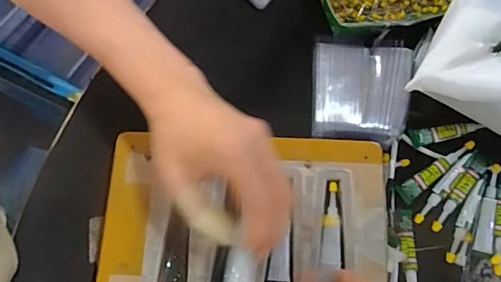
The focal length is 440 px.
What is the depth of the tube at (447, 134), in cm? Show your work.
Endpoints: (403, 138), (481, 128)
True span ≈ 7.6 cm
Apparent span = sqrt((481 - 403)^2 + (138 - 128)^2) = 79 px
Depth = focal length * true span / apparent span = 440 * 7.6 / 79 = 42.3 cm
